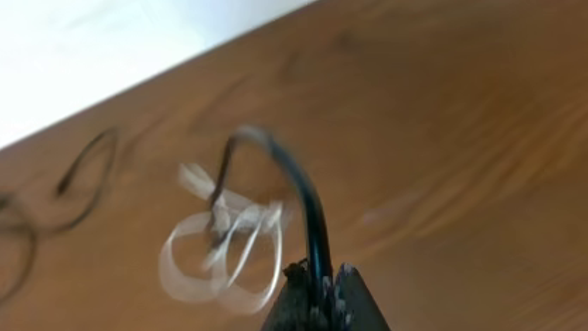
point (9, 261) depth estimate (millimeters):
612
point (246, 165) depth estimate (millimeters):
579
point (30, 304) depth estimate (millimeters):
587
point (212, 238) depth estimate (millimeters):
560
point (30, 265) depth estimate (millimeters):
604
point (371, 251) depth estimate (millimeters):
513
